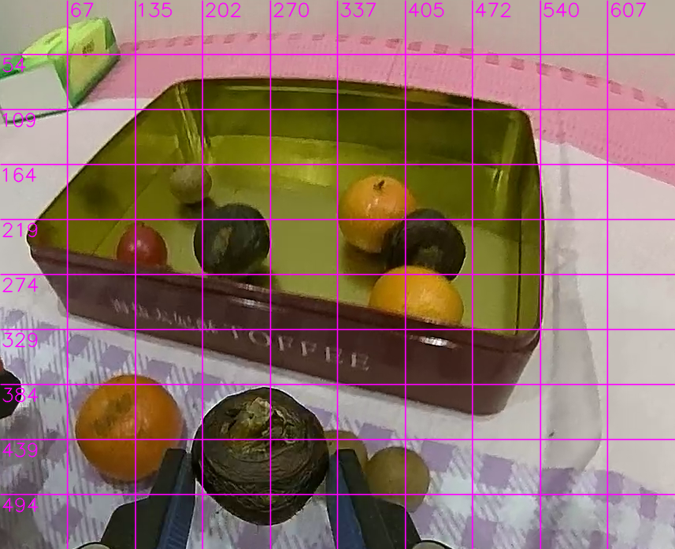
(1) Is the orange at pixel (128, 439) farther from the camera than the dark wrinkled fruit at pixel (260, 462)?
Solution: yes
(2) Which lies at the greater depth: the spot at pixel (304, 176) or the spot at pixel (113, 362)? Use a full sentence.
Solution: When the spot at pixel (304, 176) and the spot at pixel (113, 362) are compared by camera distance, the farther is the spot at pixel (304, 176).
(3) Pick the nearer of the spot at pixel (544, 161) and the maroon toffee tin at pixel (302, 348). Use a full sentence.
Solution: From the camera's viewpoint, the closer of the spot at pixel (544, 161) and the maroon toffee tin at pixel (302, 348) is the maroon toffee tin at pixel (302, 348).
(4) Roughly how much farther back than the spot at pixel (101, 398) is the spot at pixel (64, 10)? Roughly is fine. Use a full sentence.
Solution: The depth of the spot at pixel (64, 10) exceeds that of the spot at pixel (101, 398) by 355 mm.
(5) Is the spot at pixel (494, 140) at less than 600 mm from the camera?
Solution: yes
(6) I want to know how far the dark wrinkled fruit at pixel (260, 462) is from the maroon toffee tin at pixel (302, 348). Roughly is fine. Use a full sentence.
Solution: The dark wrinkled fruit at pixel (260, 462) and the maroon toffee tin at pixel (302, 348) are 85 mm apart.
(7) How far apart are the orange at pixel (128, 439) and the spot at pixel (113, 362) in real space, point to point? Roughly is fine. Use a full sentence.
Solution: The orange at pixel (128, 439) and the spot at pixel (113, 362) are 66 mm apart.
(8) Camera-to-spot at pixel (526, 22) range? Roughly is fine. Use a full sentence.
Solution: The camera sees the spot at pixel (526, 22) at a depth of 406 mm.
